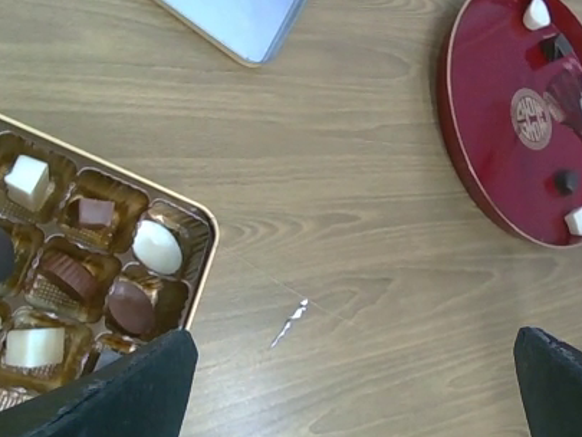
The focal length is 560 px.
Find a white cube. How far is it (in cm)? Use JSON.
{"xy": [35, 348], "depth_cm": 31.3}
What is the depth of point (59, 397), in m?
0.10
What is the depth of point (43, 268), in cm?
32.6
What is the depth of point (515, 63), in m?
0.63
